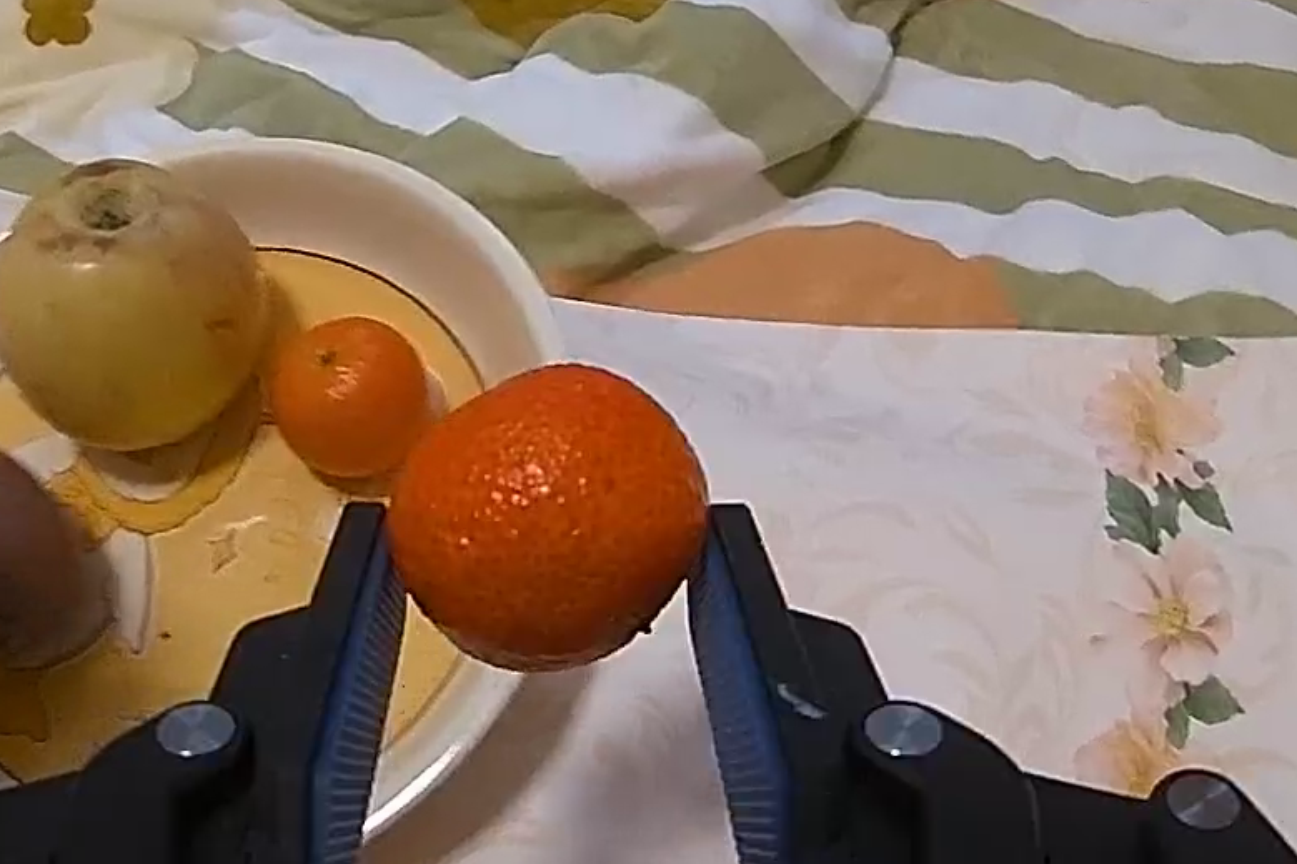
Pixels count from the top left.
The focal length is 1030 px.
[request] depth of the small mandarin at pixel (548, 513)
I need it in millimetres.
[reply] 101 millimetres from the camera.
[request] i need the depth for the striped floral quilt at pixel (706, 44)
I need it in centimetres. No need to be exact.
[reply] 51 centimetres or so.
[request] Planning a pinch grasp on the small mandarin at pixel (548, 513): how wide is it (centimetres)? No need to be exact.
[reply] Probably around 3 centimetres.
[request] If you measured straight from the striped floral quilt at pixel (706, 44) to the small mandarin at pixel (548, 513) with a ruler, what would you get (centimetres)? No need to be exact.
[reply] It's about 45 centimetres.
